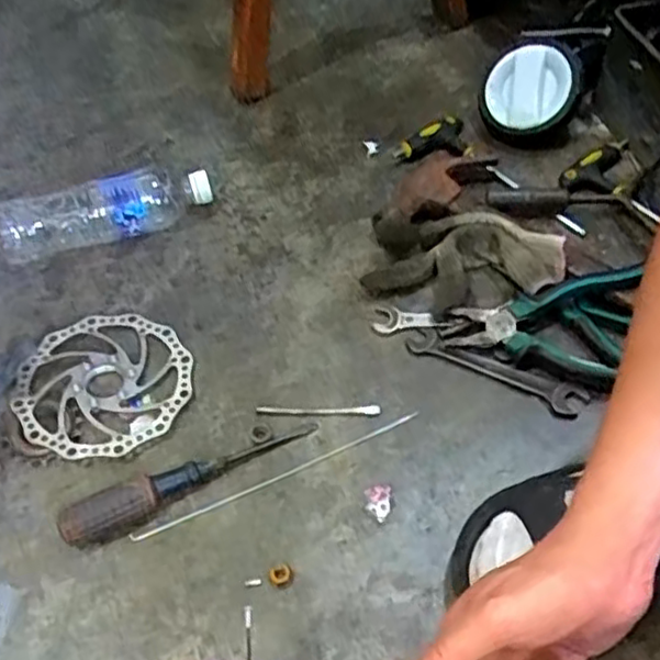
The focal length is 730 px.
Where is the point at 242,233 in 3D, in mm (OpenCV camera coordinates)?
(-91, -100, 752)

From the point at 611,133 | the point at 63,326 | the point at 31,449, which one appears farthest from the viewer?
the point at 611,133

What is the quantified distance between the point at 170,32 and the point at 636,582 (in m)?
0.844

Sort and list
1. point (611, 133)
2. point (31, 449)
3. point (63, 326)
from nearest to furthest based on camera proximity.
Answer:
point (31, 449) < point (63, 326) < point (611, 133)

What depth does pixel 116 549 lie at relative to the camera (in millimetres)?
564

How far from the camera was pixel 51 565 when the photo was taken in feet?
1.835

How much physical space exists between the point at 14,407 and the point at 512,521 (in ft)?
1.372

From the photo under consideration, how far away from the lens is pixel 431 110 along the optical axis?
865mm

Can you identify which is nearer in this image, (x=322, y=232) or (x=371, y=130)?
(x=322, y=232)

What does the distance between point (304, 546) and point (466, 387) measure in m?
0.194

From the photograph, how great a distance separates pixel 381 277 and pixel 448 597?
29.5cm

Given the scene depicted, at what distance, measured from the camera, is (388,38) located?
37.20 inches

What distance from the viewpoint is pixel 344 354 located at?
2.168 feet

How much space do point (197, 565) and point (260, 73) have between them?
0.568m

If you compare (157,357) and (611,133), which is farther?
(611,133)

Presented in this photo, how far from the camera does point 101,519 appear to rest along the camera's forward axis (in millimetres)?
553

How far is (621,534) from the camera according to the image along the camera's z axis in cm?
37.5

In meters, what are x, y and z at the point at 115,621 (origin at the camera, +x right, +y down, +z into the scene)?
(-0.159, 0.217, 0.536)

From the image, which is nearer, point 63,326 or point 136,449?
point 136,449

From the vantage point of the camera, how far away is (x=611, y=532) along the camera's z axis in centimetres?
37.6

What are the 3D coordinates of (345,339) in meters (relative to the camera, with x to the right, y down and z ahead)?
(0.014, 0.009, 0.668)

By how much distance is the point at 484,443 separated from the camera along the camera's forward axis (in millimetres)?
601

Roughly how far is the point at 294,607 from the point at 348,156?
1.599ft
